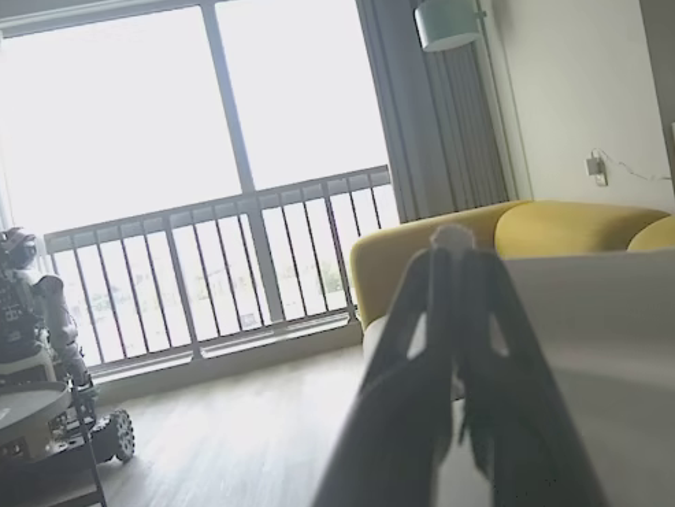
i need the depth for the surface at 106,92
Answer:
3.18m.
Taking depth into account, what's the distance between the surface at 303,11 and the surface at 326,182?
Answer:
0.84m.
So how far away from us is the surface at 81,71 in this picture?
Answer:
3.16m.
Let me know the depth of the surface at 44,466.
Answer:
2.39m.
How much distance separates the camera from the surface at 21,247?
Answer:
2.61m.
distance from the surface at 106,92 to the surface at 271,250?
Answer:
1.04m.
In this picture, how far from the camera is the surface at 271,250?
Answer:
3.30m.
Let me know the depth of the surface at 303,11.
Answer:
3.19m.
